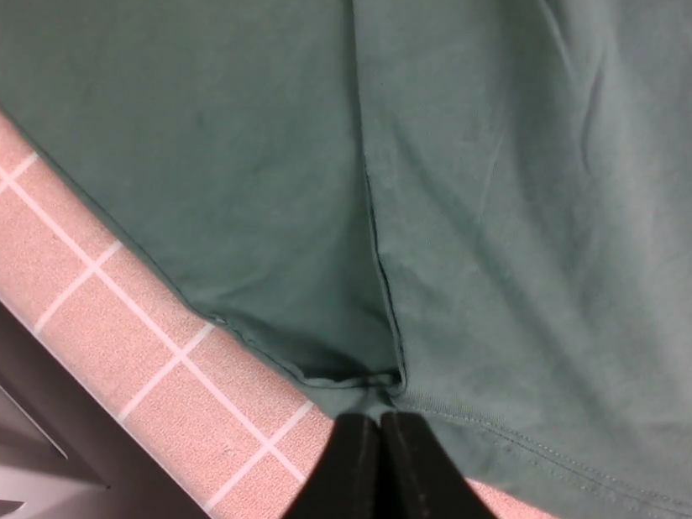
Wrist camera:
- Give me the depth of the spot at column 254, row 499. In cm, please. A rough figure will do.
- ~29cm
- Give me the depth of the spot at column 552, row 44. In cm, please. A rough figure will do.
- ~28cm
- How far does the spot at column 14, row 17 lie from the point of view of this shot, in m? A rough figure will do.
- ~0.30m
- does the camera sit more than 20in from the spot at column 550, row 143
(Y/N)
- N
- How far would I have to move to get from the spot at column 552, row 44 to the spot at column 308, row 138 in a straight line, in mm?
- ~95mm
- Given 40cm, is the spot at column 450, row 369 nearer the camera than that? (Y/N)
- Y
